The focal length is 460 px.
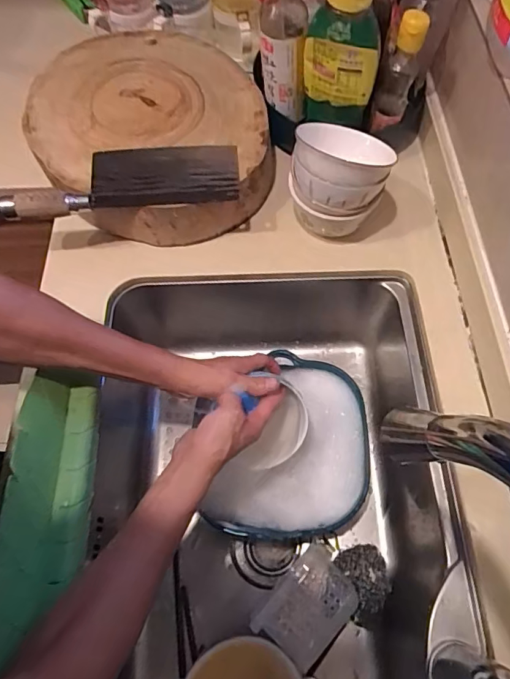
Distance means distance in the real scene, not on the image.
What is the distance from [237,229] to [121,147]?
18.4 centimetres

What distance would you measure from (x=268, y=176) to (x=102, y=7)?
1.289 ft

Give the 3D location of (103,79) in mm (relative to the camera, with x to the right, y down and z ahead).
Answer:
(-217, -379, 701)

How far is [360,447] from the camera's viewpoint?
25.44 inches

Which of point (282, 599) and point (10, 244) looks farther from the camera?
point (10, 244)

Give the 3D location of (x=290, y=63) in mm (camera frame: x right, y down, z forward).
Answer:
(51, -369, 619)

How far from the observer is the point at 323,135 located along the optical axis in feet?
1.970

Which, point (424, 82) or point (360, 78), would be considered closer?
point (360, 78)

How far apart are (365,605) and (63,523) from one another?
0.403 metres

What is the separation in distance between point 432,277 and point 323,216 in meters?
0.179

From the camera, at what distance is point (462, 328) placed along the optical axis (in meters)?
0.584

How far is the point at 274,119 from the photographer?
694 mm

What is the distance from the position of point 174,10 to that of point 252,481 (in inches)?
28.94

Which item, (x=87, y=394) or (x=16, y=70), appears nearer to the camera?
(x=87, y=394)

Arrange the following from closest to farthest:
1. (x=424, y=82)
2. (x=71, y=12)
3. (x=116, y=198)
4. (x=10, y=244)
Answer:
(x=116, y=198) < (x=424, y=82) < (x=10, y=244) < (x=71, y=12)

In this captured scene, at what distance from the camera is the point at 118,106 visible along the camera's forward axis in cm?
67.0

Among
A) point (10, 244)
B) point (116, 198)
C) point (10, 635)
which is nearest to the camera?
point (10, 635)

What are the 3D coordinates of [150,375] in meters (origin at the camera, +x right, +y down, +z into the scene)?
(-0.116, 0.042, 0.533)

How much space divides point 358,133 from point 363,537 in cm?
57.2

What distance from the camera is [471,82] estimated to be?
618 millimetres

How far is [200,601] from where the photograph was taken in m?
0.640

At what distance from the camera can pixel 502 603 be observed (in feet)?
1.432

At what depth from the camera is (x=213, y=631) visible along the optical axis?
0.613 metres
